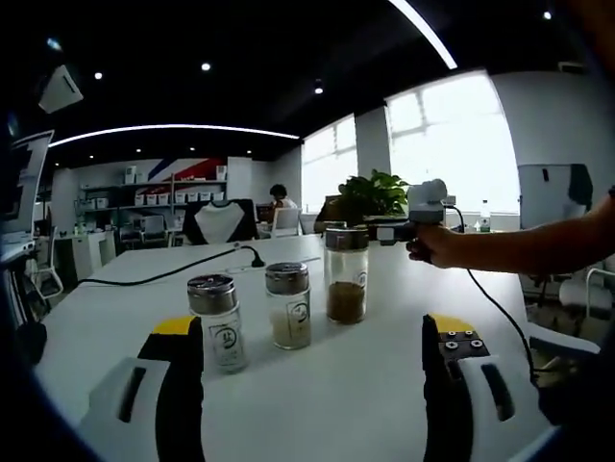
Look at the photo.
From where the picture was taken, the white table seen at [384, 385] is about 12.5 cm away.
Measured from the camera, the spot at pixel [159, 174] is 382.1 cm away.
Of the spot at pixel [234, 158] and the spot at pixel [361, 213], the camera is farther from the spot at pixel [234, 158].
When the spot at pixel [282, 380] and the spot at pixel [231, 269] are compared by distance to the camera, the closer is the spot at pixel [282, 380].
